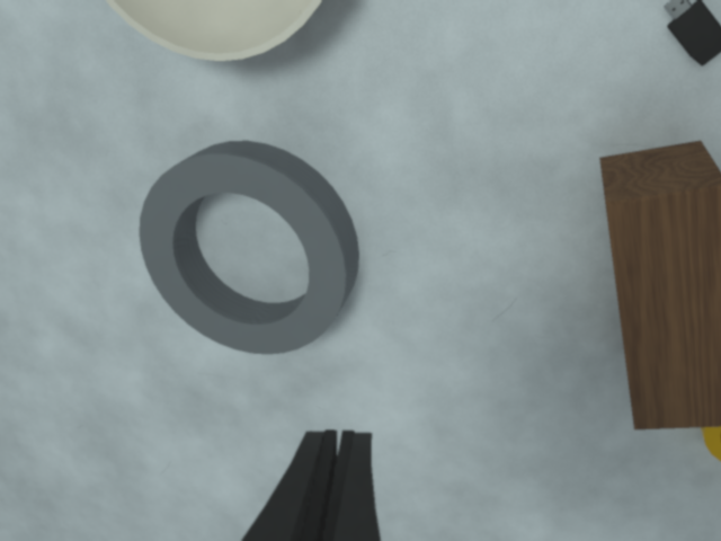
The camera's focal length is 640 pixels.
### The surface at 125,539 further away than the block at 674,284? Format: JSON
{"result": true}

### The surface at 533,269: more than 20 cm from the lens or not? Format: JSON
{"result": true}

### the depth at the surface at 510,382 in centimetres? Format: JSON
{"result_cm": 34.9}

### From the viewpoint of this shot, is the plug at 696,29 under 10 cm away? Format: JSON
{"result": false}

### Estimate the distance between the camera and the surface at 450,263. Use centimetres. Format: JSON
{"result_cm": 32.6}

### Report the depth value at the surface at 557,397. Use centimetres. Format: JSON
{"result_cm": 34.4}

### Tell me the depth offset from the surface at 660,212 to the surface at 275,95. Use centimetres. Format: JSON
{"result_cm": 8.6}

### Length of the straight line joining the block at 674,284 and the surface at 557,397 in centimetres? Format: JSON
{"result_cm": 12.6}

